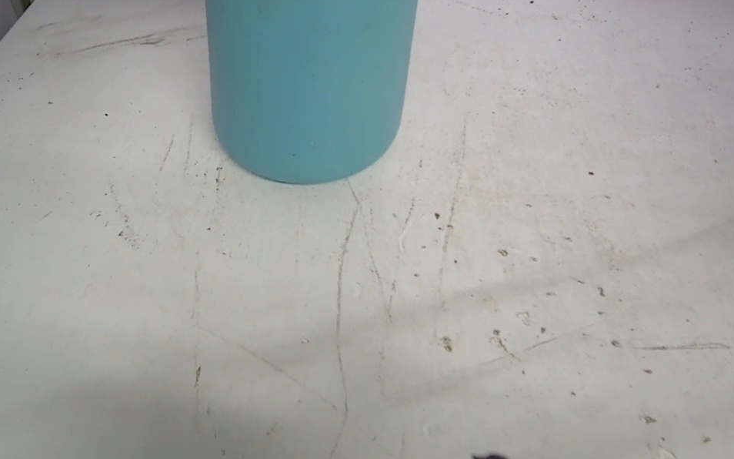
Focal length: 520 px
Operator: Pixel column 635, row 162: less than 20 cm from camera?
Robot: No
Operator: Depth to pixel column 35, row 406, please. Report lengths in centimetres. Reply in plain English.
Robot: It's 17.9 cm away.
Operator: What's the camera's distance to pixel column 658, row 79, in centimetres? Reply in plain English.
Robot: Approximately 34.9 cm.
